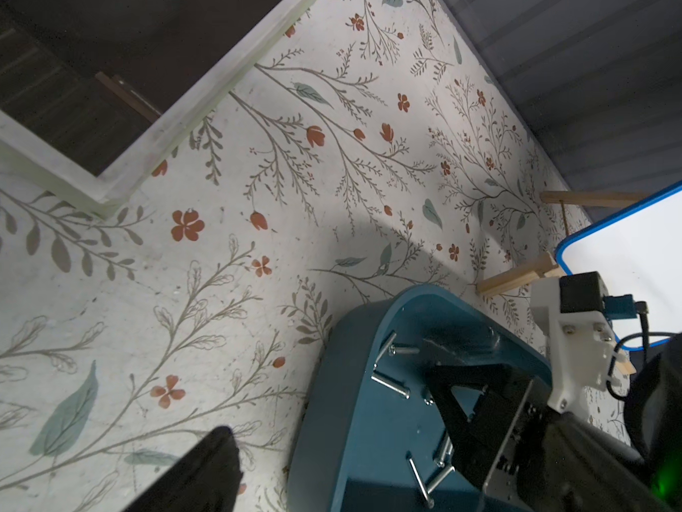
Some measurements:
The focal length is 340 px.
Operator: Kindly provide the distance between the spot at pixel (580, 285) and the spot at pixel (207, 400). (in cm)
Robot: 23.1 cm.
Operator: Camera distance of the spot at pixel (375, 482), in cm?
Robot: 23.8 cm.
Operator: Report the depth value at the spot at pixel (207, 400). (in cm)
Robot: 18.9 cm.
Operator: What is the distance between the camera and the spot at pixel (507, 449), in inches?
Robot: 6.9 in.
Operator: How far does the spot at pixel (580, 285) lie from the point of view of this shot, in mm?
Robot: 203 mm.
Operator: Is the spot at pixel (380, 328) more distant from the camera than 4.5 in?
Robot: Yes.
